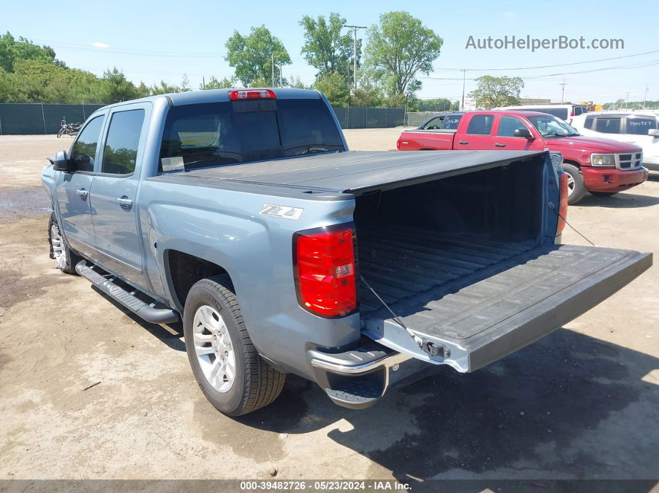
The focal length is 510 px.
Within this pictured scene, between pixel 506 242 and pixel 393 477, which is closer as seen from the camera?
pixel 393 477

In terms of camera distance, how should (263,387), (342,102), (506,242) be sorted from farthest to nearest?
(342,102) → (506,242) → (263,387)

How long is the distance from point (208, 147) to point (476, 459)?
3.02m

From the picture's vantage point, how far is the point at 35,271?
21.8 feet

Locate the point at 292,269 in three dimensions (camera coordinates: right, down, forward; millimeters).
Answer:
(-180, 112, 2498)

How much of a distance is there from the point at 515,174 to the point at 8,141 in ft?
119

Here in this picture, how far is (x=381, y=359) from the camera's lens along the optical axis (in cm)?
246

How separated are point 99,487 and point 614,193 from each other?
35.0ft

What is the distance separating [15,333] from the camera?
15.7 feet

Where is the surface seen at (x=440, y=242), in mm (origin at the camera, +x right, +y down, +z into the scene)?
(917, -31, 4219)

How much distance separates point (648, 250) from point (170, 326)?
6.22 m

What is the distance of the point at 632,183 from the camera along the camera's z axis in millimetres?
9914

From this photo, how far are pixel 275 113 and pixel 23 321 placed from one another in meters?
3.22

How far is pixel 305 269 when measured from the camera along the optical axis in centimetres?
247

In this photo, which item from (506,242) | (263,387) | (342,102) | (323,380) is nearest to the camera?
(323,380)

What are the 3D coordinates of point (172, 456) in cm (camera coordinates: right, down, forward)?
(-92, 124, 302)

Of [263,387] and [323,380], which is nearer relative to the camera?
[323,380]

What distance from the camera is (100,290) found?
5969 mm

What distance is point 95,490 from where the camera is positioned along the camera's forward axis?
2.76 meters

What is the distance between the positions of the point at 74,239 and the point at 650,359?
5.53m

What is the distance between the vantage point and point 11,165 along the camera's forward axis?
18734 millimetres

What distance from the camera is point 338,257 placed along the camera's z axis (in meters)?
2.42

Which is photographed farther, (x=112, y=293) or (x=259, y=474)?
(x=112, y=293)
